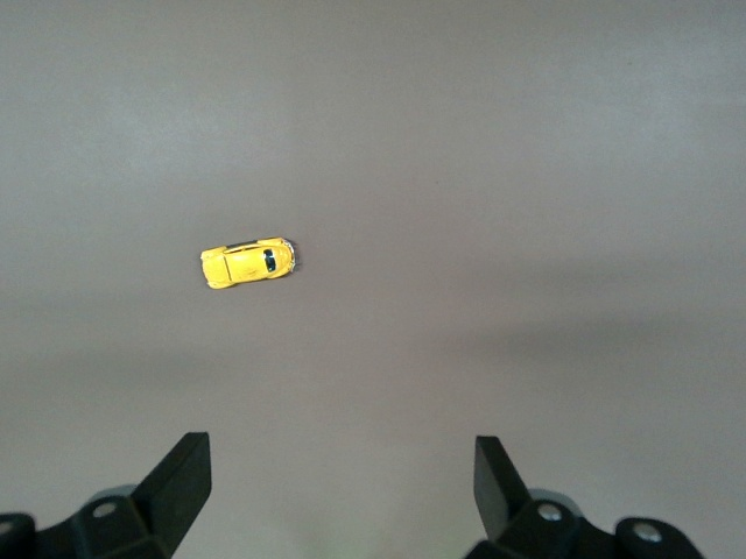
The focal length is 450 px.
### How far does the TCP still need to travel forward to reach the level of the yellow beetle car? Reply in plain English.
Measured along the approach axis, the fingertips are short of the yellow beetle car by 0.345 m.

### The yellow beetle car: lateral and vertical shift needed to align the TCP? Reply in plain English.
The lateral and vertical move bringing the gripper in line with the yellow beetle car is 0.111 m left and 0.045 m up.

